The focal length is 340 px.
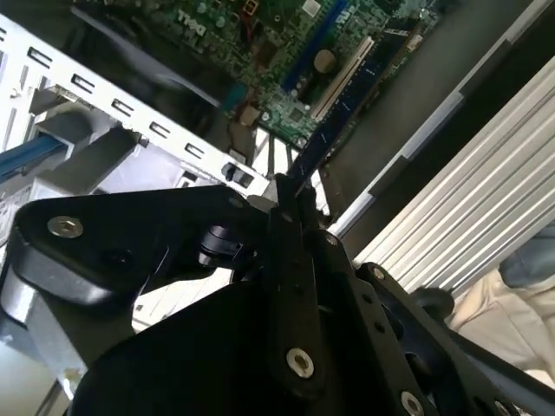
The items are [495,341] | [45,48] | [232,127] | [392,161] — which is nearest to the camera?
[45,48]

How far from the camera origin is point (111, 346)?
6.5 cm

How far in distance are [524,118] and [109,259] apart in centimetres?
43.3

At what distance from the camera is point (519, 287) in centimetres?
78.8

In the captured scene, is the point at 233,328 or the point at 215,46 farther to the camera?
the point at 215,46

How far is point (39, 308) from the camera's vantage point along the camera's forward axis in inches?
2.61

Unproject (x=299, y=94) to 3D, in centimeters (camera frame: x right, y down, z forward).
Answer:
(2.2, -11.0, 33.4)

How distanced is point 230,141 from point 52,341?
0.591 ft

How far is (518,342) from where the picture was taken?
0.732 metres

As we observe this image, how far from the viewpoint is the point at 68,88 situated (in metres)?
0.180

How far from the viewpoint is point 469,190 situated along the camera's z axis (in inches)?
15.90

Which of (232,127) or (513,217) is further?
(513,217)

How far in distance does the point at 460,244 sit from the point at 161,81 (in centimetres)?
41.1

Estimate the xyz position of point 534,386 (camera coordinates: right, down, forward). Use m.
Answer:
(0.306, 0.213, 0.403)

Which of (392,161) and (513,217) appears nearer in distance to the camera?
(392,161)

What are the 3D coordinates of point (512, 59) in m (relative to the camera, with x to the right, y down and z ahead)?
(0.123, -0.077, 0.177)

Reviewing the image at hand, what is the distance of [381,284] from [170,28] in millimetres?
300

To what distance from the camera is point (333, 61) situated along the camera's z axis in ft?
1.036

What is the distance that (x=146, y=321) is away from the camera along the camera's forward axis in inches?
19.92

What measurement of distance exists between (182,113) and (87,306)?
157 millimetres

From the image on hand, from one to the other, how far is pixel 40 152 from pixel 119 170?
83 mm

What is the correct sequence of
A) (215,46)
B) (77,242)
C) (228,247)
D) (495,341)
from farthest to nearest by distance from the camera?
(495,341)
(215,46)
(228,247)
(77,242)

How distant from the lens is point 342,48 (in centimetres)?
31.5
